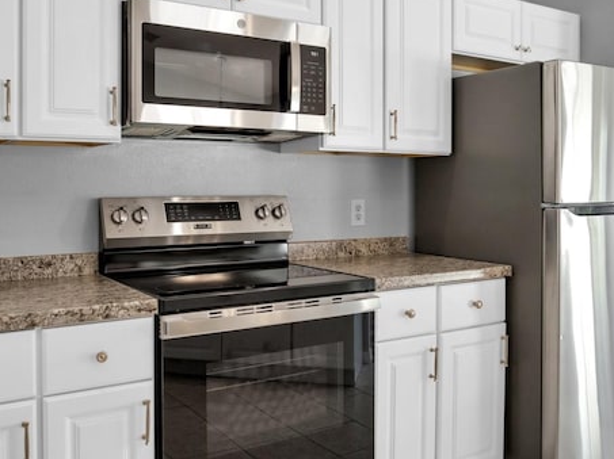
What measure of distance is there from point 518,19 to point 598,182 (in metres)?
0.89

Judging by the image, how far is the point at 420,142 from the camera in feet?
9.06

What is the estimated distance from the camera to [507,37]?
9.86 feet

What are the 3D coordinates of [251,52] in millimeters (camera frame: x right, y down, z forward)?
(-181, -577, 2269)

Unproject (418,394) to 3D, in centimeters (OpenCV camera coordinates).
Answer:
(39, 59, 240)

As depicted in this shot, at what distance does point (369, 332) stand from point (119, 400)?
2.72 ft

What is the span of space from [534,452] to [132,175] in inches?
71.2

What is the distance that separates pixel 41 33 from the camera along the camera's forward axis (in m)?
1.95

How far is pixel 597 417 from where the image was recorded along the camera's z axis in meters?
2.59

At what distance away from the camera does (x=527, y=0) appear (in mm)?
3604

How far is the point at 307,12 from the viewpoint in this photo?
7.98ft

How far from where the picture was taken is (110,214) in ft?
7.53

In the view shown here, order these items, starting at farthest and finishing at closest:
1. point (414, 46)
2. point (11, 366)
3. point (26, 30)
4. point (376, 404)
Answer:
point (414, 46) > point (376, 404) > point (26, 30) > point (11, 366)

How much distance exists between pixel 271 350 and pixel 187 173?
843mm

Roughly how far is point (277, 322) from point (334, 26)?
114 cm

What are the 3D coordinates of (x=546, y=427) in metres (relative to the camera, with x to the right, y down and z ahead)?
(0.89, 0.73, 2.51)

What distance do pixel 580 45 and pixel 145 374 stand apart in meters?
2.61

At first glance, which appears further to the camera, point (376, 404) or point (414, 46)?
point (414, 46)

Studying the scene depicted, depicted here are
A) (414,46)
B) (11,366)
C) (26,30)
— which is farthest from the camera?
(414,46)

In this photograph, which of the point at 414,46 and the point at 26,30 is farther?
the point at 414,46

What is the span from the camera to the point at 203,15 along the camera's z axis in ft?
7.14

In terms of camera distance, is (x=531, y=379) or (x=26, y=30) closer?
(x=26, y=30)

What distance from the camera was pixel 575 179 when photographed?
2.50m
